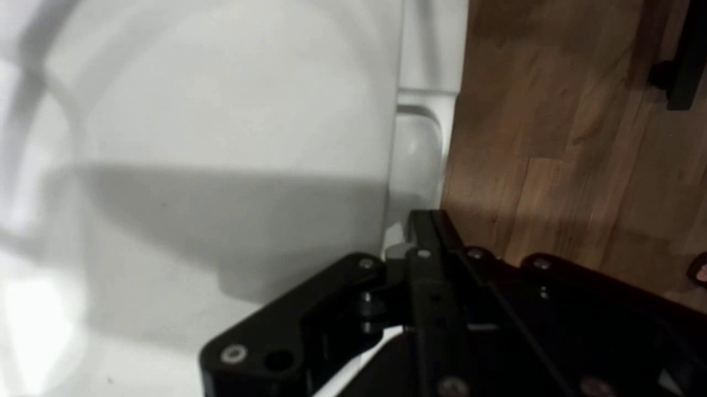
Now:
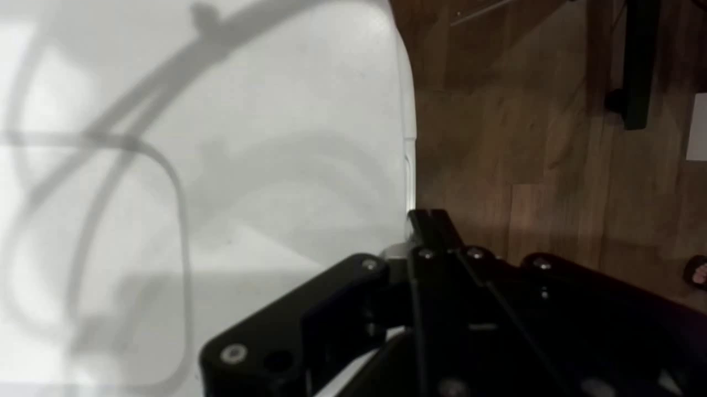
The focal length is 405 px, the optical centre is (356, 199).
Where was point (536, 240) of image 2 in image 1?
[544, 220]
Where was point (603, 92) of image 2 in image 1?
[650, 63]
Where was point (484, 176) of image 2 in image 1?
[501, 145]
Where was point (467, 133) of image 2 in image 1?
[489, 93]
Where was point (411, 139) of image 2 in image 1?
[450, 93]
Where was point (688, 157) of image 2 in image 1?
out of view
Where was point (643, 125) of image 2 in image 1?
[687, 107]
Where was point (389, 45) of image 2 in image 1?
out of view
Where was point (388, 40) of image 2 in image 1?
out of view
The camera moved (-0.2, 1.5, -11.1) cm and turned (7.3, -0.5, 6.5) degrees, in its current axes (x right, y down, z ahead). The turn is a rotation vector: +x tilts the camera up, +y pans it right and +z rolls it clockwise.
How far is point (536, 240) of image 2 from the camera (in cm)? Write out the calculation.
In image 1: (544, 220)
Lens distortion: small
Corrected for the turn = (544, 220) rotated by (-7.3, 0.5, -6.5) degrees = (555, 250)
Disparity in x = 555 - 536 = 19 px
Pixels from centre = 555 - 356 = 199 px
Depth = (focal length × move right - pixels from centre × move ahead) / disparity = (405 × (-0.2) - 199 × (-11.1)) / 19 = (-81 - (-2208.9)) / 19 = 2127.9 / 19 = 112.0 cm
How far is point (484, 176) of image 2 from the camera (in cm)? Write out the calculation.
In image 1: (501, 145)
Lens distortion: small
Corrected for the turn = (501, 145) rotated by (-7.3, 0.5, -6.5) degrees = (499, 181)
Disparity in x = 499 - 484 = 15 px
Pixels from centre = 499 - 356 = 143 px
Depth = (focal length × move right - pixels from centre × move ahead) / disparity = (405 × (-0.2) - 143 × (-11.1)) / 15 = (-81 - (-1587.3)) / 15 = 1506.3 / 15 = 100.4 cm
